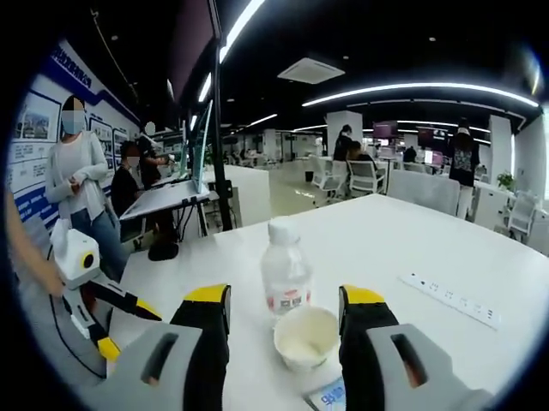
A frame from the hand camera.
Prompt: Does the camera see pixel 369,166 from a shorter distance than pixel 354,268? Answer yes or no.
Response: no

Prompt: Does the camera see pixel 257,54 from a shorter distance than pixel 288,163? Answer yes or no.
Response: yes

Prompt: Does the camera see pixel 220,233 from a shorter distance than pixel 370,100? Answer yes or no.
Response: yes

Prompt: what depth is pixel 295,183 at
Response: 5.11 metres

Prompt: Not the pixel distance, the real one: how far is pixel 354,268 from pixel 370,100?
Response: 5.71 metres

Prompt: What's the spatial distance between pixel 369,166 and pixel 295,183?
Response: 2.83 metres

